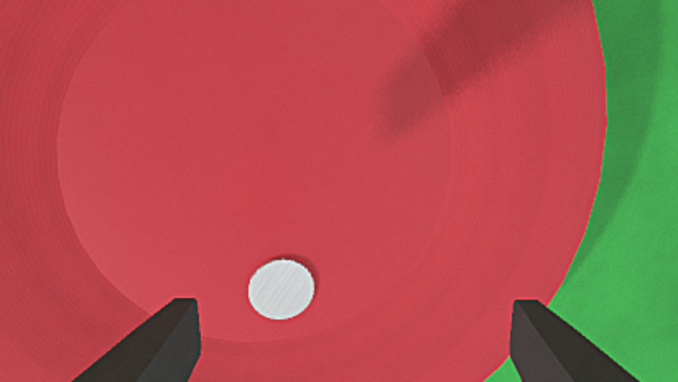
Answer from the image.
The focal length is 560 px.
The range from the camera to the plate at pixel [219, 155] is 185 millimeters.
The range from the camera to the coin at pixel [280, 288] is 202 millimeters.
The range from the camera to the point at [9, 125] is 166 millimeters.
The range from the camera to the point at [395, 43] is 187 millimeters.
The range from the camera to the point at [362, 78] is 188 millimeters.
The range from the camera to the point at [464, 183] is 205 millimeters.
